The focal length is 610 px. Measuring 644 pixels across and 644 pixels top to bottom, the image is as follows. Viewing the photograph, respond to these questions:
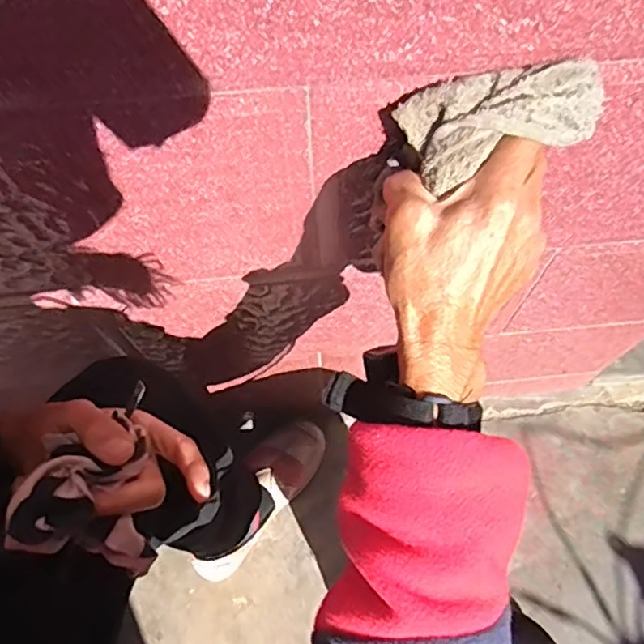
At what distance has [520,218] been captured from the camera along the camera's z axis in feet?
0.95

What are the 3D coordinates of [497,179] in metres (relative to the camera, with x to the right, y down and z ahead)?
(0.084, -0.068, 0.285)

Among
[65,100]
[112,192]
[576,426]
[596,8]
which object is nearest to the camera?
[596,8]

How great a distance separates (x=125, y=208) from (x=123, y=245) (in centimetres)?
4.9

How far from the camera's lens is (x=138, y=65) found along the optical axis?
28.0 cm

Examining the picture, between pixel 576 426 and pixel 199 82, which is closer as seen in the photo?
pixel 199 82

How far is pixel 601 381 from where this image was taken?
92.4 centimetres

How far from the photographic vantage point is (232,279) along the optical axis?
1.612 feet

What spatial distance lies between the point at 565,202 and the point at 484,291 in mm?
167

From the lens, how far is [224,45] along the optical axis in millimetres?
274

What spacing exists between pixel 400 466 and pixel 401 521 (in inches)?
1.03

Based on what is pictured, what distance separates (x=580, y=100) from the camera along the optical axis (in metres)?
0.29

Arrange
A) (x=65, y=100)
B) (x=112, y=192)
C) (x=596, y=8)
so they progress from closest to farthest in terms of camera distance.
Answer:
(x=596, y=8)
(x=65, y=100)
(x=112, y=192)

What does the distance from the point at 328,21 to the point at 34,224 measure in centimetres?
23.8

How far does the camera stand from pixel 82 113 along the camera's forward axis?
307 millimetres

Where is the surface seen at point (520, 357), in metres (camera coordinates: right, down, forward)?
(0.250, 0.045, 0.758)

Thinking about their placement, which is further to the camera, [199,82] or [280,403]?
[280,403]

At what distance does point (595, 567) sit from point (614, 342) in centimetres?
32.6

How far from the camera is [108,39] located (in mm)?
265

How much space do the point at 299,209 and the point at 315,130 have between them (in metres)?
0.08

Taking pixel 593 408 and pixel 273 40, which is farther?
pixel 593 408

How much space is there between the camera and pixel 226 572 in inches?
32.70

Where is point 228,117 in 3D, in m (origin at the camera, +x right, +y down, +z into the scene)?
(-0.049, -0.107, 0.318)
